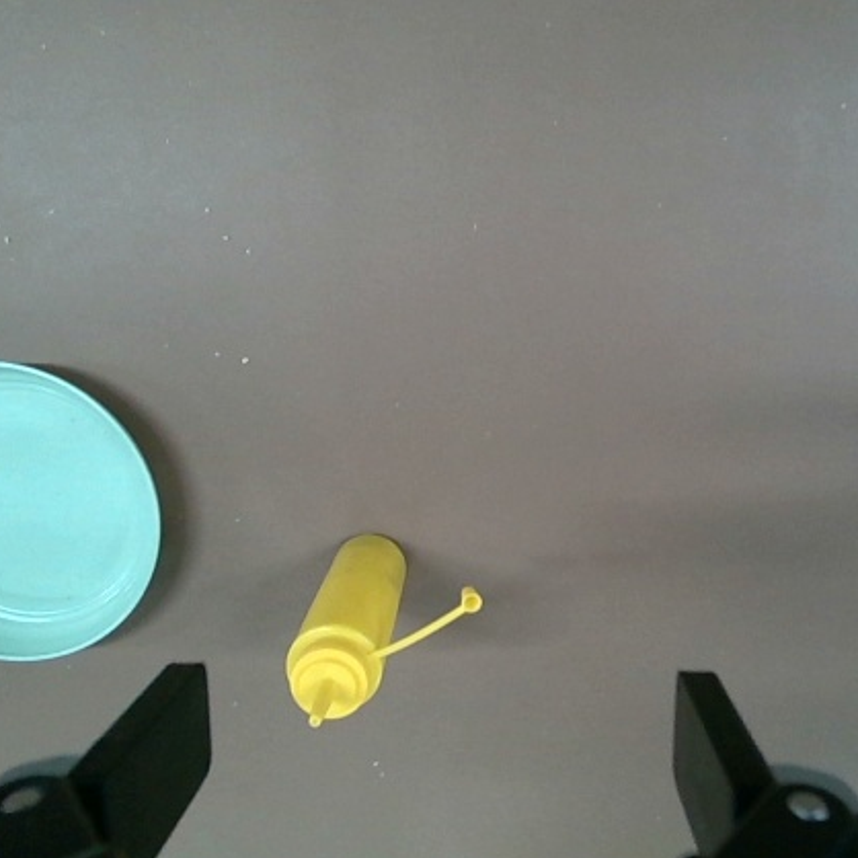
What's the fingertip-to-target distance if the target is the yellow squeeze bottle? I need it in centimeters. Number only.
23.7
